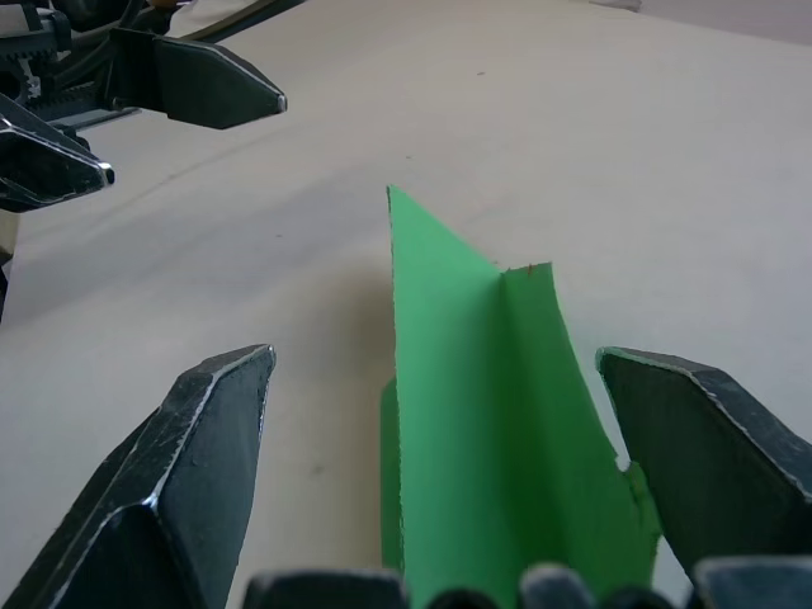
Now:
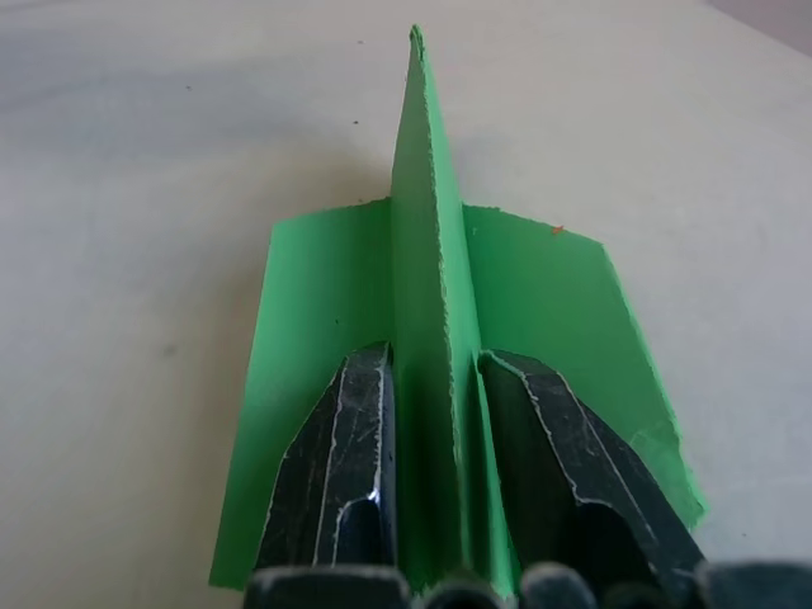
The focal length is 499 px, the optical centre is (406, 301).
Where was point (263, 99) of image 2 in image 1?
[345, 231]
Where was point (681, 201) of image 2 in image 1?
[742, 234]
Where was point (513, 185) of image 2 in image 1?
[578, 257]
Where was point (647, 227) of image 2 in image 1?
[714, 268]
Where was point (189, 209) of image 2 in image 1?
[310, 342]
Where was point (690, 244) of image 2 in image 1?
[761, 275]
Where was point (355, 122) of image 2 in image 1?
hidden
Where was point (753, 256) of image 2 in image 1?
out of view
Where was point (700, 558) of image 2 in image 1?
on the gripper
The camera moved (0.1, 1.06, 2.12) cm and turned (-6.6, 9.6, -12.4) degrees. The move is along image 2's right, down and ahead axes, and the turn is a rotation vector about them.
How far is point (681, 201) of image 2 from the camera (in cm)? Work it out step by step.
In image 1: (742, 234)
Lens distortion: small
Corrected for the turn = (742, 234) rotated by (6.6, -9.6, 12.4) degrees = (647, 244)
Shift in y = 244 - 201 = 43 px
Pixels from centre = 244 - 301 = -57 px
Depth = (focal length × move down - pixels from centre × move ahead) / shift = (499 × 1.06 - (-57) × 2.12) / 43 = (528.94 - (-120.84)) / 43 = 649.78 / 43 = 15.1 cm
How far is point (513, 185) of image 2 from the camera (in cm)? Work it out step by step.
In image 1: (578, 257)
Lens distortion: small
Corrected for the turn = (578, 257) rotated by (6.6, -9.6, 12.4) degrees = (502, 230)
Shift in y = 230 - 185 = 45 px
Pixels from centre = 230 - 301 = -71 px
Depth = (focal length × move down - pixels from centre × move ahead) / shift = (499 × 1.06 - (-71) × 2.12) / 45 = (528.94 - (-150.52)) / 45 = 679.46 / 45 = 15.1 cm
